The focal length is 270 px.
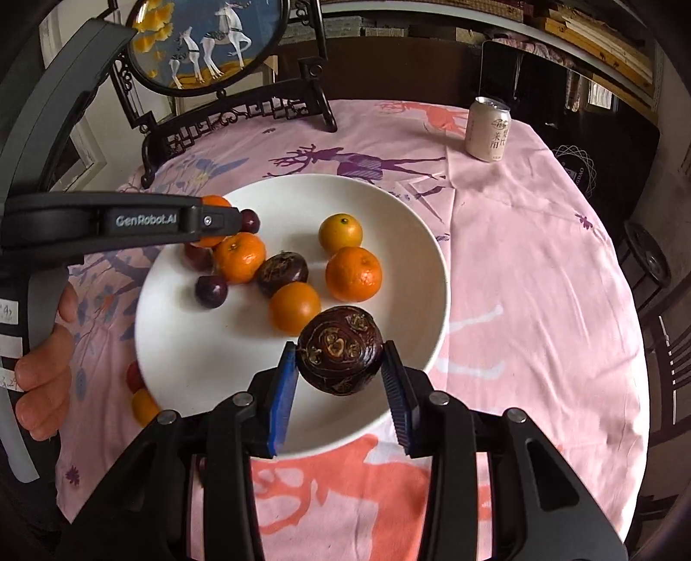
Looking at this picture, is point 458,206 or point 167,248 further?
point 458,206

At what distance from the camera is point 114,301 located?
0.23 meters

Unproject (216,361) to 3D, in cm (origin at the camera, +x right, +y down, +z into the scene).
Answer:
(-9.6, 6.1, 18.1)

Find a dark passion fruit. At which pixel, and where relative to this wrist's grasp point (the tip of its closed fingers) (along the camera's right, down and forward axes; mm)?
(340,350), offset (-2, -8, -22)

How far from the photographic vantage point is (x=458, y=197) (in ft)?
0.85

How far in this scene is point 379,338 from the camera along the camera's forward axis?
0.12 metres

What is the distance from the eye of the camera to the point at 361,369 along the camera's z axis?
0.11 meters

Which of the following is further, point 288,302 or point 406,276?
point 406,276

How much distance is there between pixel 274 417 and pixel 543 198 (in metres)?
0.37

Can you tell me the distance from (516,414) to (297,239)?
22.1 cm

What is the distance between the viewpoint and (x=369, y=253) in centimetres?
18.5

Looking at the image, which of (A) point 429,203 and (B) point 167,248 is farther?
(A) point 429,203

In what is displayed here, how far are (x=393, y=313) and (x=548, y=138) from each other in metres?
2.37

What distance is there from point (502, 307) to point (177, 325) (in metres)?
0.27

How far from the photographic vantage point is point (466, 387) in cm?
15.9

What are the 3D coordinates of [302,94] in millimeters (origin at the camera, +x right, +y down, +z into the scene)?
(-75, -349, 401)

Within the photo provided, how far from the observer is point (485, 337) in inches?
7.00

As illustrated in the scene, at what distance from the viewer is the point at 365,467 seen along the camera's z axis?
138mm
